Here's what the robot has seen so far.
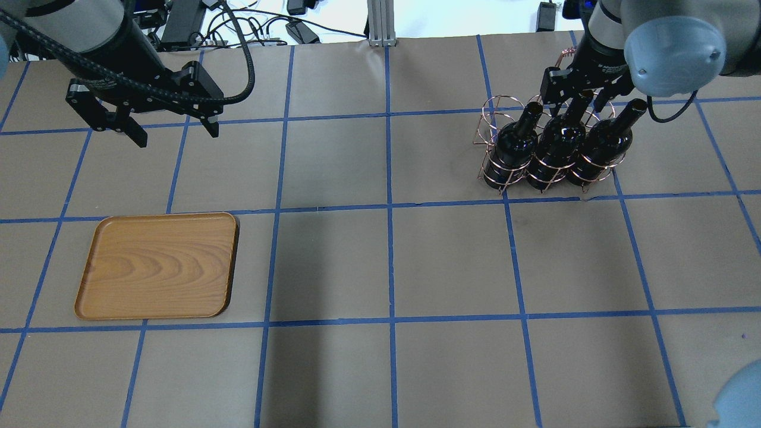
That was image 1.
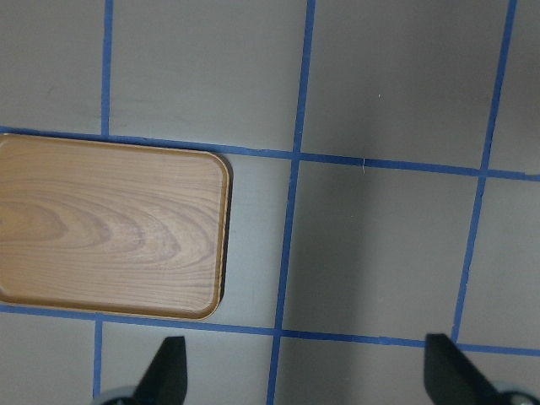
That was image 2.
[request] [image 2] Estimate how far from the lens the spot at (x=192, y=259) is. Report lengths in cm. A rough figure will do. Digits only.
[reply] 51
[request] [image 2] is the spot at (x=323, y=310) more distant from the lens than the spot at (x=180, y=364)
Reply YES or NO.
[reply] YES.
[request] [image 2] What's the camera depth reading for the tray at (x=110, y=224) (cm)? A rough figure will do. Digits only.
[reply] 51
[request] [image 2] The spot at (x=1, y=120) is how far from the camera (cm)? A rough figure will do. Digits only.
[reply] 49
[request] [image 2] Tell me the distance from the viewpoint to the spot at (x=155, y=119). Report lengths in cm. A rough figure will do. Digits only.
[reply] 49
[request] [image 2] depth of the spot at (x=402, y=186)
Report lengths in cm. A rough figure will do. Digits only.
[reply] 50
